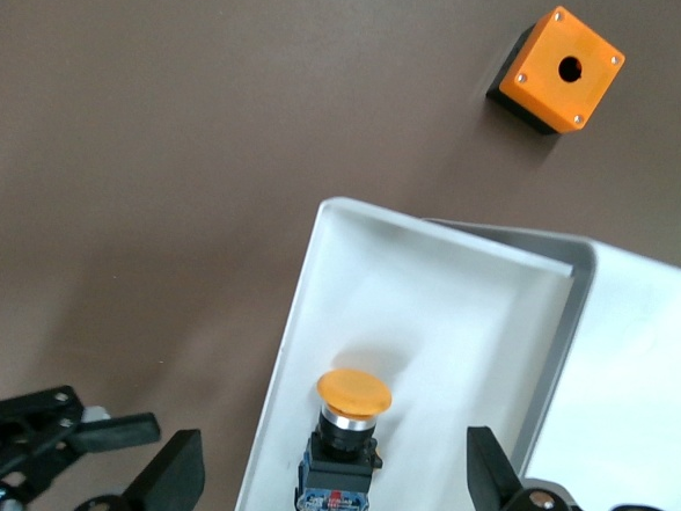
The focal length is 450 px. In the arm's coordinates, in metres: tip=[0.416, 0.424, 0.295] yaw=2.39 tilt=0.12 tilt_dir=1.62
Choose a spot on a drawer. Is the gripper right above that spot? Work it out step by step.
Drawer: at (327, 294)
Where the gripper would land: (330, 362)
Gap right in the image ≈ 0.000 m
Gap up in the image ≈ 0.035 m
Image right, in the arm's axes = (cos(yaw), sin(yaw)) = (cos(2.39), sin(2.39)) = (-0.731, 0.683)
Image up, in the arm's axes = (-sin(yaw), cos(yaw)) = (-0.683, -0.731)
Move = gap right × image right + gap up × image up = 0.000 × (-0.731, 0.683) + 0.035 × (-0.683, -0.731) = (-0.024, -0.026) m
Goal = tip + move = (0.416, 0.424) + (-0.024, -0.026) = (0.392, 0.398) m
Length of the move = √((-0.024)² + (-0.026)²) = 0.035 m
Lined up (within 0.02 m)? 0.035 ≥ 0.02, so no
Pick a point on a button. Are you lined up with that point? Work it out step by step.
Button: at (342, 451)
Where the gripper would land: (330, 362)
Gap right in the image ≈ 0.004 m
Gap up in the image ≈ -0.038 m
Image right, in the arm's axes = (cos(yaw), sin(yaw)) = (cos(2.39), sin(2.39)) = (-0.731, 0.683)
Image up, in the arm's axes = (-sin(yaw), cos(yaw)) = (-0.683, -0.731)
Move = gap right × image right + gap up × image up = 0.004 × (-0.731, 0.683) + (-0.038) × (-0.683, -0.731) = (0.023, 0.031) m
Goal = tip + move = (0.416, 0.424) + (0.023, 0.031) = (0.439, 0.455) m
Length of the move = √(0.023² + 0.031²) = 0.039 m
Lined up (within 0.02 m)? 0.039 ≥ 0.02, so no
